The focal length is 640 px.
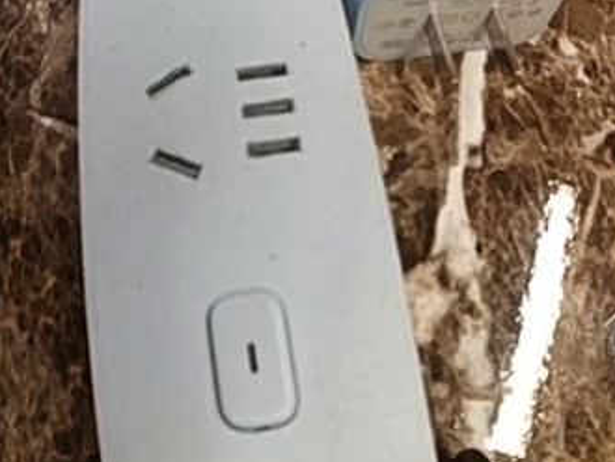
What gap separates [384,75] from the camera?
126 millimetres

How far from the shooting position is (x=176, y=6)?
0.097 m

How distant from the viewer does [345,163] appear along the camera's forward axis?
3.56 inches

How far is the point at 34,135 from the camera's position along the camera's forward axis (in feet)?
0.391

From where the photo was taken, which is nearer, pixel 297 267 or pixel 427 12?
pixel 297 267

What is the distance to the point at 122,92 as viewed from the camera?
0.303 ft

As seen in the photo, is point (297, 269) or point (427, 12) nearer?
point (297, 269)

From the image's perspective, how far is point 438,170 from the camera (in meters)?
0.121

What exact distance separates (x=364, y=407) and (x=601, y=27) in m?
0.105

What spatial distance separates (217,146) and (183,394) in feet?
0.115

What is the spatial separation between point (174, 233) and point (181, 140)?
14mm

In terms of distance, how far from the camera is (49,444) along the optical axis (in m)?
0.103

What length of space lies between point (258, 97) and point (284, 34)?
1.2 cm

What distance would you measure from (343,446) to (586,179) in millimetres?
76

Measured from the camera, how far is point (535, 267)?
4.57 inches

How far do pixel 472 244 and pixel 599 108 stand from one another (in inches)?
1.71

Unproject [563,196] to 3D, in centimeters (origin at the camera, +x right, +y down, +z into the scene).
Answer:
(5.1, -0.6, 12.0)

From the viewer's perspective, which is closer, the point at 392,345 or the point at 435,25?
the point at 392,345

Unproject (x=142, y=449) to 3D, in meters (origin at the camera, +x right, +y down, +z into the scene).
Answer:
(-0.021, 0.029, 0.079)

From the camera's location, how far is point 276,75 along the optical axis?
0.094m

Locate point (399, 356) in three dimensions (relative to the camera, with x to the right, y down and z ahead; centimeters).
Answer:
(1.2, 1.7, 8.3)
